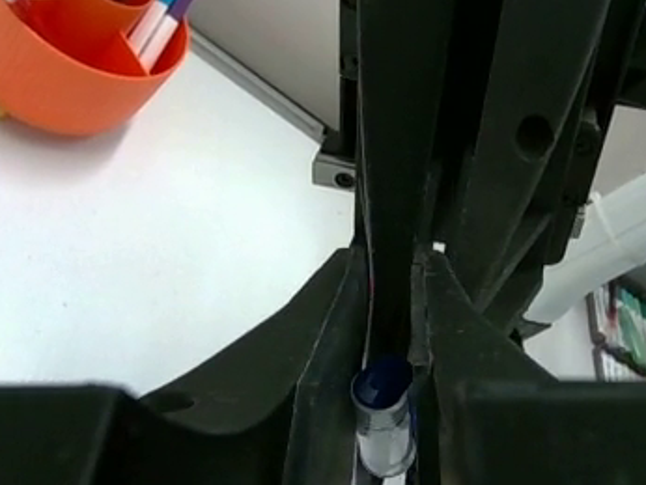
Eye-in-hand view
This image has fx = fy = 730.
1. For this image, determine the depth of pixel (441, 316). No need to be exact. Don't use digits.
ten centimetres
2. Is pixel (350, 153) nearer to the camera than pixel (620, 49), or the other way round?
pixel (620, 49)
3. camera distance: pixel (40, 12) less than pixel (266, 13)? Return a boolean.
true
4. Of pixel (254, 234) and pixel (572, 36), which one is farther from the camera?
pixel (254, 234)
5. Let me check the distance from pixel (350, 153) to pixel (572, 36). No need to be exact. Don't use digits.
nine centimetres
